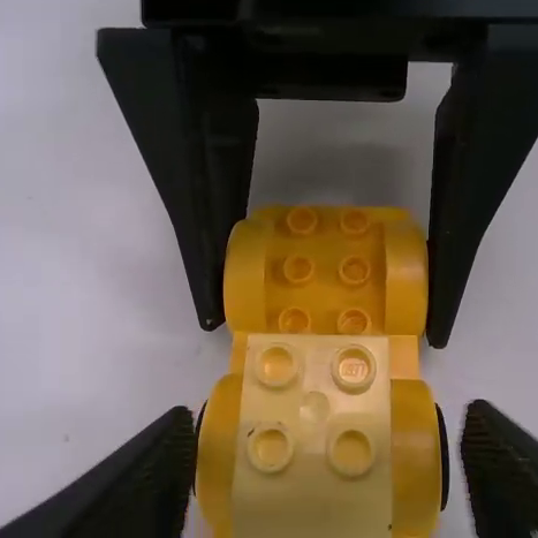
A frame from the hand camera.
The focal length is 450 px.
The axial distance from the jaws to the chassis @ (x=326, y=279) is 1.7 in.
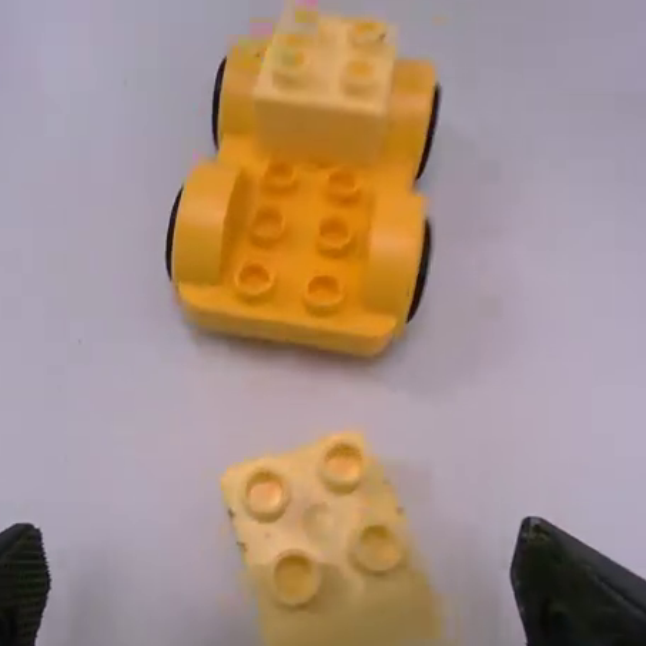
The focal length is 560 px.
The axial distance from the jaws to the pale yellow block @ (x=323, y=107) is 2.8 in.
